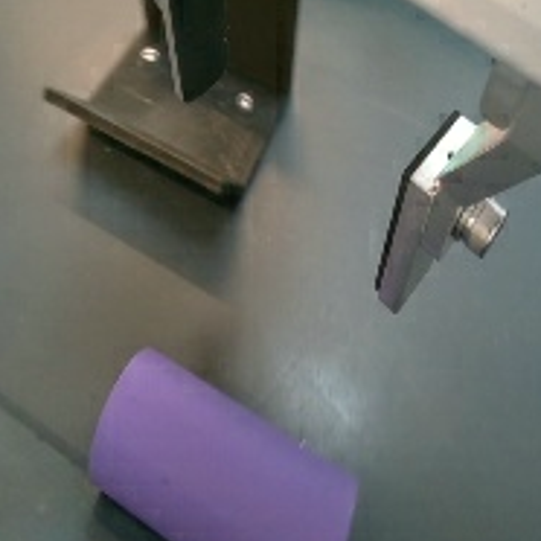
depth to the surface at x=30, y=106 - 0.309 m
camera-to-surface at x=292, y=178 distance - 0.294 m
the surface at x=167, y=431 or the surface at x=385, y=234 in front - The surface at x=167, y=431
sensor-to-surface at x=461, y=312 distance - 0.262 m
depth difference (the surface at x=50, y=234 farther than the surface at x=82, y=539) - 0.087 m
